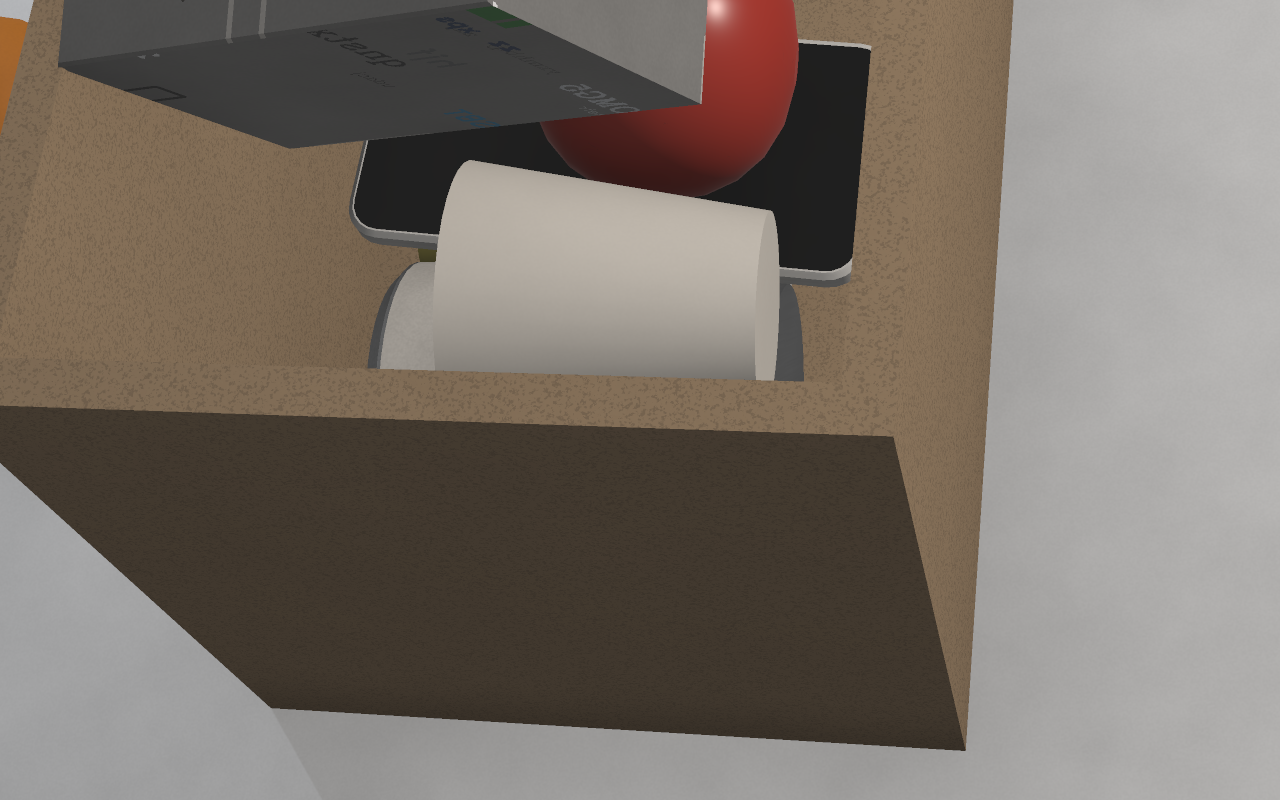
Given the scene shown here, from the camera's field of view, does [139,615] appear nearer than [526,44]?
No

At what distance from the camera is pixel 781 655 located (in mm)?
601

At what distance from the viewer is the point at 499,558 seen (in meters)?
0.558

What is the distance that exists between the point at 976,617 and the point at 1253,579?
0.076m

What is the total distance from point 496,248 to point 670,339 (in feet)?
0.154

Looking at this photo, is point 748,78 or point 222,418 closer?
point 222,418

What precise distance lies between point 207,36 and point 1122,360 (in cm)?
30.4

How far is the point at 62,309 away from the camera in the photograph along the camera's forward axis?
1.771ft

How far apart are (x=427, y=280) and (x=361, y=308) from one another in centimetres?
7.3

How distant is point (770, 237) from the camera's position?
0.604m

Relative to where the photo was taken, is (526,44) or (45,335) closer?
(526,44)

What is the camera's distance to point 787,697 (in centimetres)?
63.4

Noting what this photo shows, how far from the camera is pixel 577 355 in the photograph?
58.3cm

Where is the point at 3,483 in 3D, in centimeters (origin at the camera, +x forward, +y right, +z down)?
(75.1, -19.6, 2.6)

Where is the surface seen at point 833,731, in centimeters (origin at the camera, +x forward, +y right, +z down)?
(65.9, 5.2, 9.0)

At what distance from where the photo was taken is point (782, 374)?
662mm

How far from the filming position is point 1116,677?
663 millimetres
